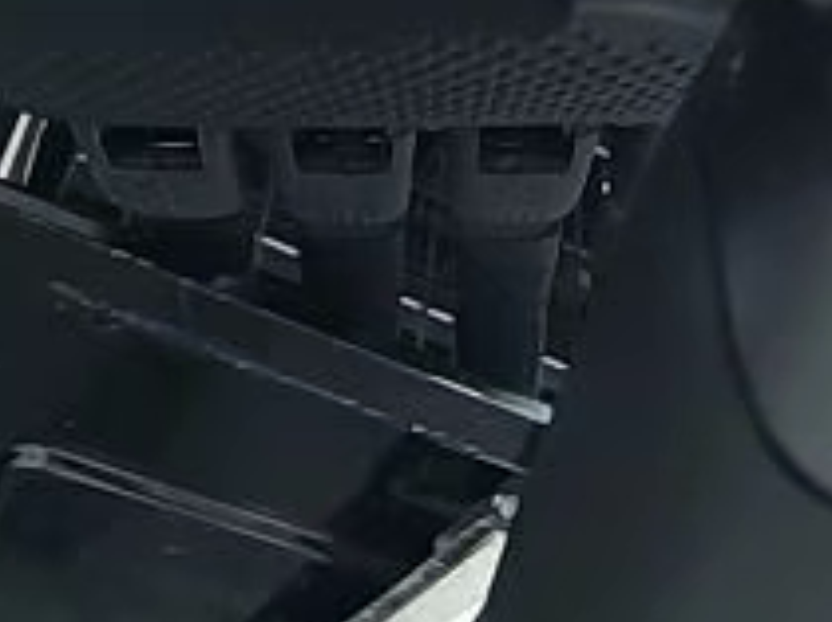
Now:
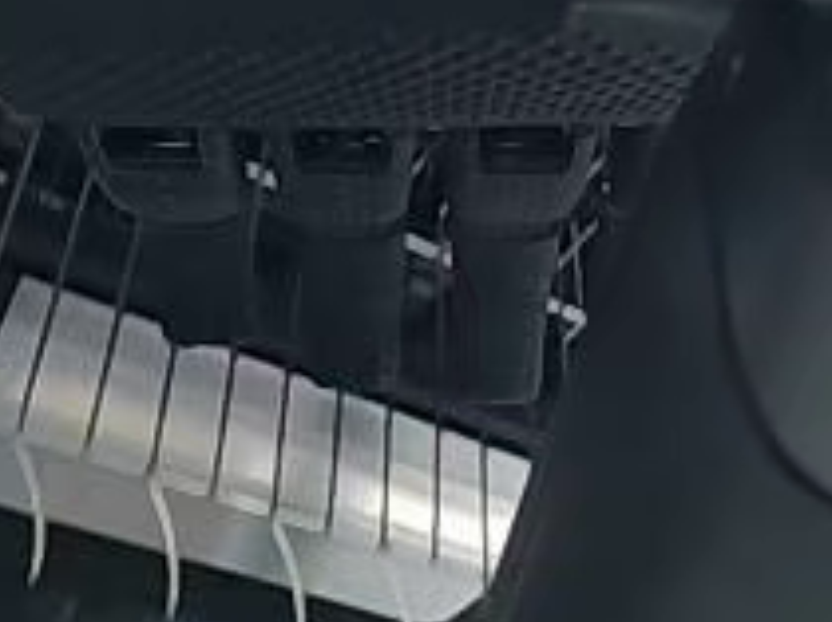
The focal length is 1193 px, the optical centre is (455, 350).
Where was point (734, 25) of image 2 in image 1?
on the gripper
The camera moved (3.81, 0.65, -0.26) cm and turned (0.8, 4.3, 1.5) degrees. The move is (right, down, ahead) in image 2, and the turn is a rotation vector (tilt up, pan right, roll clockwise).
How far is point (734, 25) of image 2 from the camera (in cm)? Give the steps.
Same point in image 1: it moves with the camera, so can't triangulate
Depth ≈ 6.1 cm
